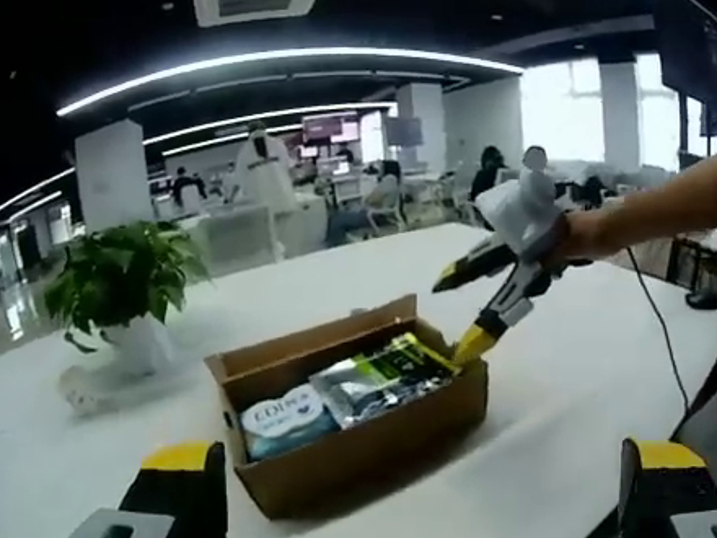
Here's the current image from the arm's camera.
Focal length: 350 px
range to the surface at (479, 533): 235 mm
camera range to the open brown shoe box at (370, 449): 314 mm
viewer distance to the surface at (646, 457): 65 mm
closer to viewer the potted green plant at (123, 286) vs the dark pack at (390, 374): The dark pack
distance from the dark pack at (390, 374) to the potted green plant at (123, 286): 489 mm
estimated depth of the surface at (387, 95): 6882 mm
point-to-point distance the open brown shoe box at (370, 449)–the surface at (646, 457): 289 mm
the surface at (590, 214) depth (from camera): 287 mm
